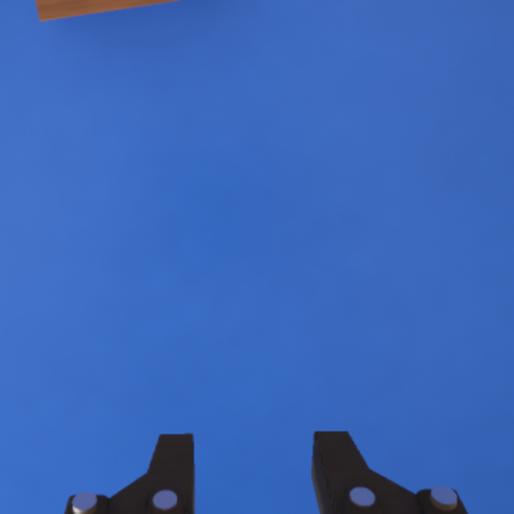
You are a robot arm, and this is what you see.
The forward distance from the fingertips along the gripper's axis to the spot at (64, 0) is 52 millimetres.
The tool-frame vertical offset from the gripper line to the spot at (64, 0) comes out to 93 millimetres up.
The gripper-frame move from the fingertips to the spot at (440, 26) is 54 millimetres to the right, 86 millimetres up and 72 millimetres forward.
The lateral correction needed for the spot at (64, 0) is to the left.
